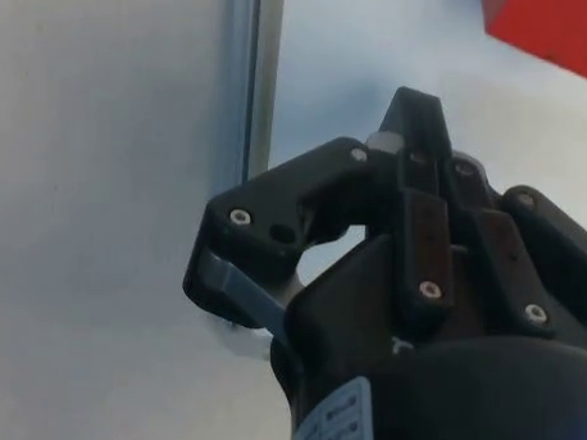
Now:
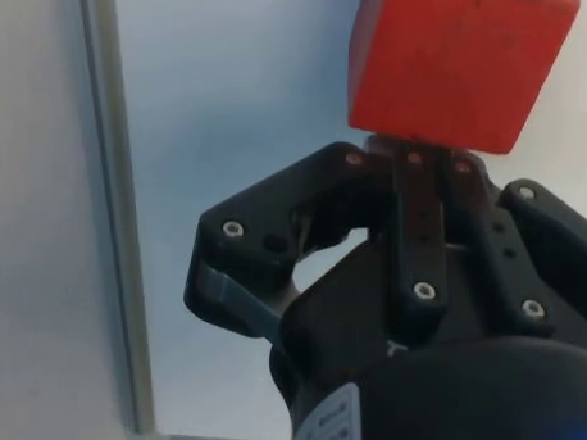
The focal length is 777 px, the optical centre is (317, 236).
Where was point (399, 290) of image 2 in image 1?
moved
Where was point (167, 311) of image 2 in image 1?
hidden
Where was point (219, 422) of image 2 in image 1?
hidden
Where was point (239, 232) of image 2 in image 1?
moved
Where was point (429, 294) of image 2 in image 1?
moved
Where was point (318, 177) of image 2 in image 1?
moved
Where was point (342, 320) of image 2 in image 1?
moved
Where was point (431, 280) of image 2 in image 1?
moved
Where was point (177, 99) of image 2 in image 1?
out of view
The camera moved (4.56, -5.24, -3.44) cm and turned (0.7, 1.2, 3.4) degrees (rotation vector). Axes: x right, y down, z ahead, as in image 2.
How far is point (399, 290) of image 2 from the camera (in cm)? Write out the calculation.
Same point in image 1: it moved, so can't triangulate
Depth ≈ 13.7 cm
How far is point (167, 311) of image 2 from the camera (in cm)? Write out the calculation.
Same point in image 1: hidden, so can't triangulate
Depth ≈ 35.7 cm
